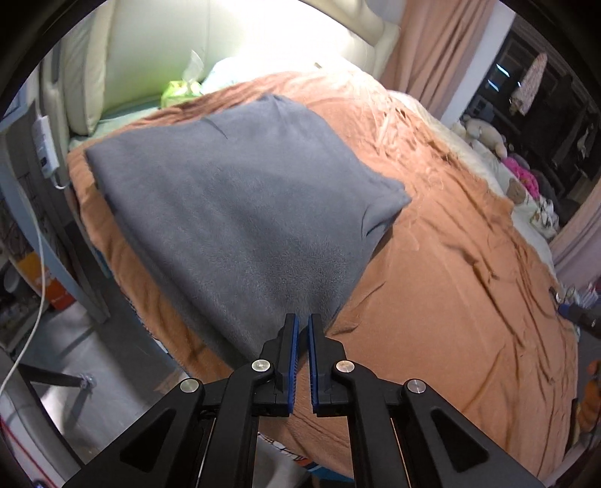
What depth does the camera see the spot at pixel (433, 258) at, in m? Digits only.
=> 0.306
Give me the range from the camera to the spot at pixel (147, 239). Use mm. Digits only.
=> 111
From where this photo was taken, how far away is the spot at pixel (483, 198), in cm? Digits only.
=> 62.7
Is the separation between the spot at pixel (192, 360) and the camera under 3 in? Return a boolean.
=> false
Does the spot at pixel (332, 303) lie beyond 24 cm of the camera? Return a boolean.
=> false
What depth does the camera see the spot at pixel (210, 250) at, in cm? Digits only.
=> 11.5
